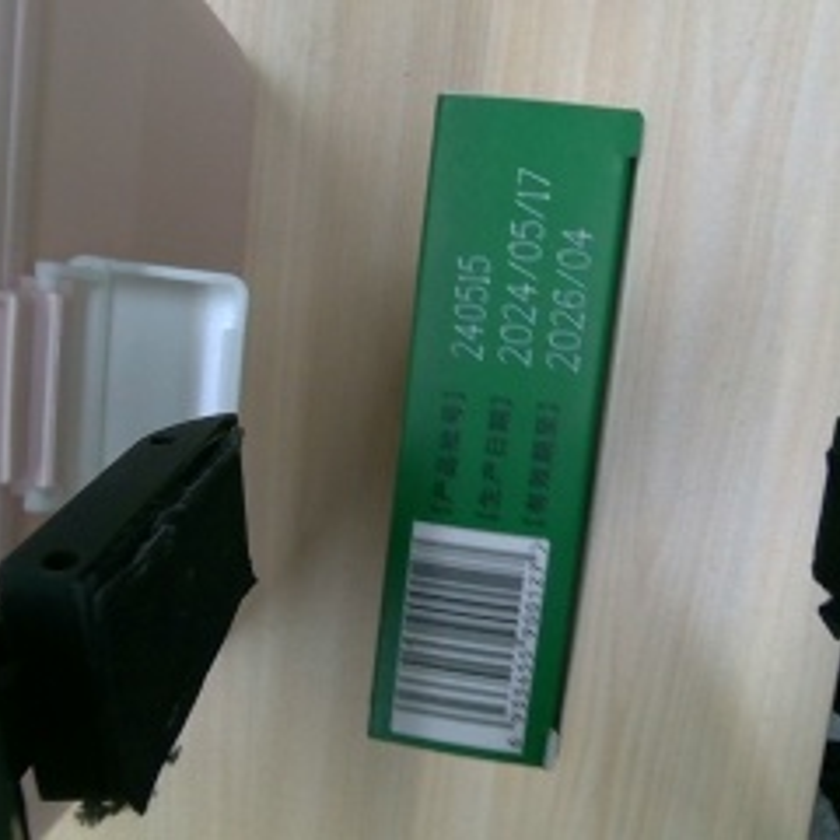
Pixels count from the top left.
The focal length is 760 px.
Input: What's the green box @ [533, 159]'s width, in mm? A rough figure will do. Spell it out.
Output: twenty-eight millimetres
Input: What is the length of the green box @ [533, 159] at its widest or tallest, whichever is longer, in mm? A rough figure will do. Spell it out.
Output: ninety-two millimetres
